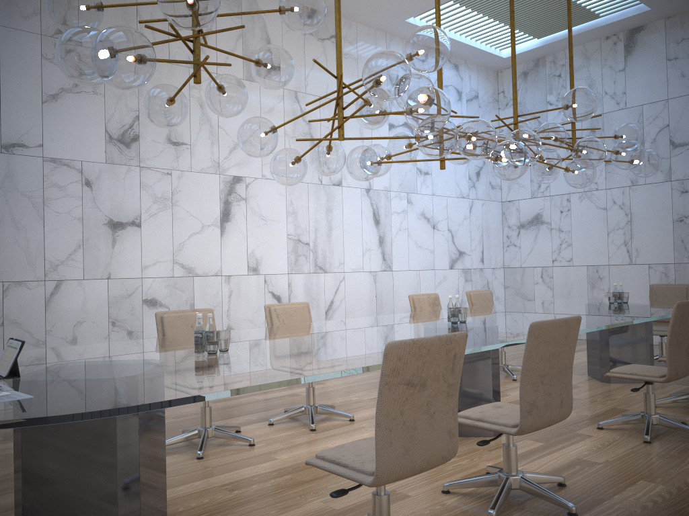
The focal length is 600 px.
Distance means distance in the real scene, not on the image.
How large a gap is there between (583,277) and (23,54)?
341 inches

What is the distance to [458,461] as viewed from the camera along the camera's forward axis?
3.89 meters

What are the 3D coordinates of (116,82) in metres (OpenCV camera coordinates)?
(-1.02, -0.79, 2.68)

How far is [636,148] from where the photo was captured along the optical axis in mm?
5423

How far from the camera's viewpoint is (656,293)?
7.68m

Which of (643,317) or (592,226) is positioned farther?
(592,226)

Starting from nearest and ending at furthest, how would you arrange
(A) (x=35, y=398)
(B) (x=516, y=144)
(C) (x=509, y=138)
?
(A) (x=35, y=398), (B) (x=516, y=144), (C) (x=509, y=138)

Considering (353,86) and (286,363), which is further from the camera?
(353,86)

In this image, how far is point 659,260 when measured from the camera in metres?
9.17

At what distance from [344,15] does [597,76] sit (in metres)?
4.38

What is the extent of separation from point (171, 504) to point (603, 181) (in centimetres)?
876

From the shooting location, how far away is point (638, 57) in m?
9.38

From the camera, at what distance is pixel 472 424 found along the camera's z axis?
10.4ft

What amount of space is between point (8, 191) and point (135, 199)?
4.13 feet

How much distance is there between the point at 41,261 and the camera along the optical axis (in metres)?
5.98

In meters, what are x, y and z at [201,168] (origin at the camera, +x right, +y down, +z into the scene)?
(-1.72, -1.07, 7.19)

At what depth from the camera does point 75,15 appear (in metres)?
3.14

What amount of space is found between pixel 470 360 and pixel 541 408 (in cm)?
144

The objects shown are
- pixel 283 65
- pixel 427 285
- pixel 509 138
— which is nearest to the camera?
pixel 283 65

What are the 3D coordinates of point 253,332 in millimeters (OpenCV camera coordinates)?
(-669, 546, 4381)

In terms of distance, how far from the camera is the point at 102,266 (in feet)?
20.9

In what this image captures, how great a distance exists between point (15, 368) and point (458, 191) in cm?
868

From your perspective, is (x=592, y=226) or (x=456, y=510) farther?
(x=592, y=226)
